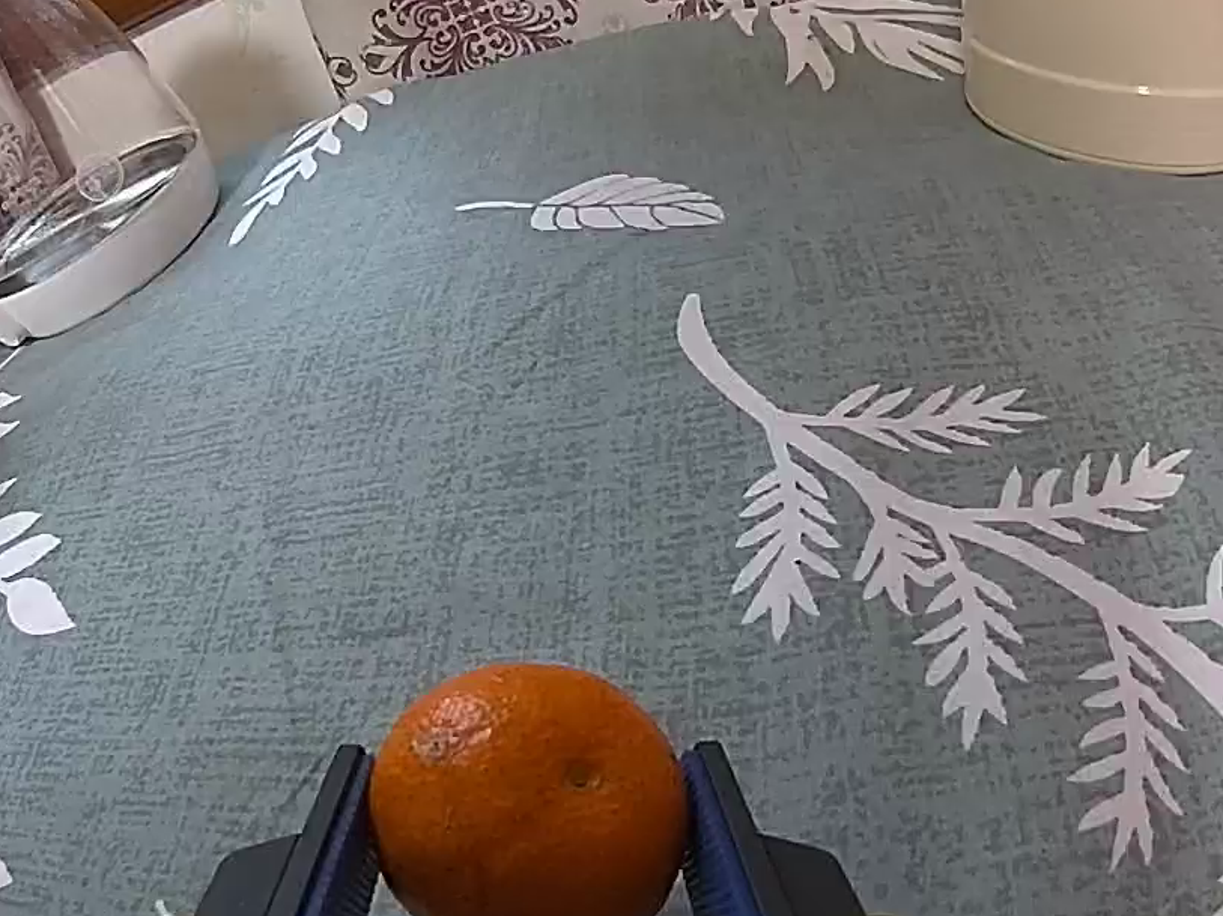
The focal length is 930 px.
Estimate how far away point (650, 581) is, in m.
0.180
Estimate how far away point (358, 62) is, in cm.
48.4
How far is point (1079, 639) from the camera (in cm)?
13.8
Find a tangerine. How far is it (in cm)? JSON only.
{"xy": [524, 791], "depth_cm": 10.1}
